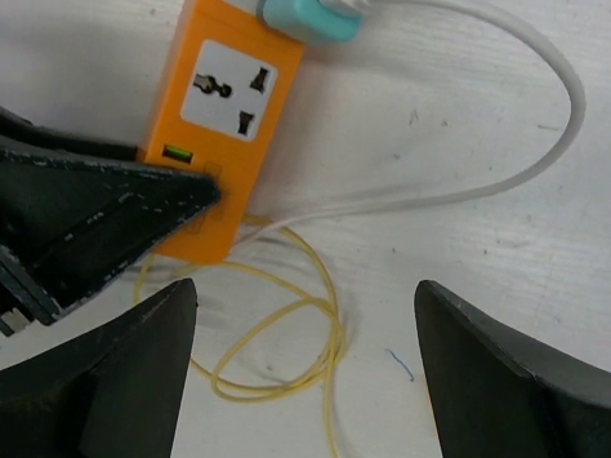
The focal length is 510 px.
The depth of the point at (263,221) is 27.0 cm.
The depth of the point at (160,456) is 11.5 cm.
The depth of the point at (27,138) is 21.8 cm.
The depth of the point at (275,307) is 28.3 cm.
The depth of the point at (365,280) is 27.1 cm.
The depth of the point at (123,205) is 20.3 cm.
